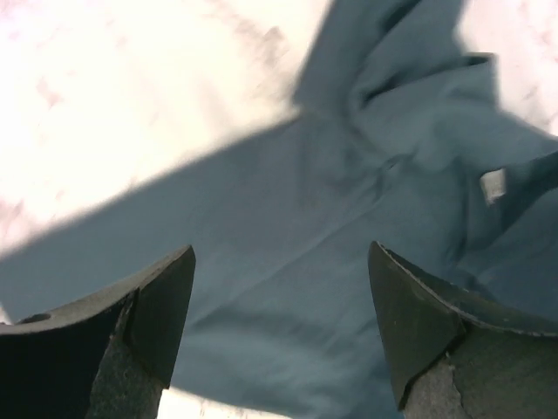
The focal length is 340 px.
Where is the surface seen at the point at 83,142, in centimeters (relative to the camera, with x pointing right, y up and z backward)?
(-16.7, 5.7, -28.1)

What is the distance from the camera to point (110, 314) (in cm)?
7.8

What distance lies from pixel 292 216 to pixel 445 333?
0.240 metres

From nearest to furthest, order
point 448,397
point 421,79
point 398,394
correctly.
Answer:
1. point 448,397
2. point 398,394
3. point 421,79

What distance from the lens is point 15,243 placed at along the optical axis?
0.968 ft

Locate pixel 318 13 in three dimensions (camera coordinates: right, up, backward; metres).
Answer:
(0.028, 0.161, -0.276)

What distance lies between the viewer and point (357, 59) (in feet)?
0.933

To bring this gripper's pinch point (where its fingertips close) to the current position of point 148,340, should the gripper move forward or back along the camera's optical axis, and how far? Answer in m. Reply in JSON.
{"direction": "back", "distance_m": 0.051}

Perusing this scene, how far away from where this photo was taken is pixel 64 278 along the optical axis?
0.307 metres

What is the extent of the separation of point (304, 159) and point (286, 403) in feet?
0.852

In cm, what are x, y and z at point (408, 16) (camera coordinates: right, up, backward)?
(9.4, 14.7, -25.6)

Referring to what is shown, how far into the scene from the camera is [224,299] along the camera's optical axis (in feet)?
1.073

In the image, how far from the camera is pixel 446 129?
0.851 feet

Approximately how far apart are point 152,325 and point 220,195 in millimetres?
209

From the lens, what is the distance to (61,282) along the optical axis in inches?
12.10

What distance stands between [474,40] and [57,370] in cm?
35.7

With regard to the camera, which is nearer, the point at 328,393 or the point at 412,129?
the point at 412,129

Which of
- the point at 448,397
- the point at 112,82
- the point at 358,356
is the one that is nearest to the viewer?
the point at 448,397

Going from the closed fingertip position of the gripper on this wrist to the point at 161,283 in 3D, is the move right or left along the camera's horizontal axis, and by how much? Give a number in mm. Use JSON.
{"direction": "left", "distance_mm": 37}

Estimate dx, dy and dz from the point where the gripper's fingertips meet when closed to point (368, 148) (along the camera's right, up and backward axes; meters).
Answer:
(0.069, 0.068, -0.125)

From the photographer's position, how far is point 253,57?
0.279m

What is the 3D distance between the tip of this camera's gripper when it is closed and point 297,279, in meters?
0.188

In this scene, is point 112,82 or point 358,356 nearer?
point 112,82

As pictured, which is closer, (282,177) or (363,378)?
(282,177)

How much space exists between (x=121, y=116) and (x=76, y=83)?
4.2 centimetres

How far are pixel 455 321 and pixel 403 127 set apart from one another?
0.210 meters

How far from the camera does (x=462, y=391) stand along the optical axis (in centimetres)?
7.1
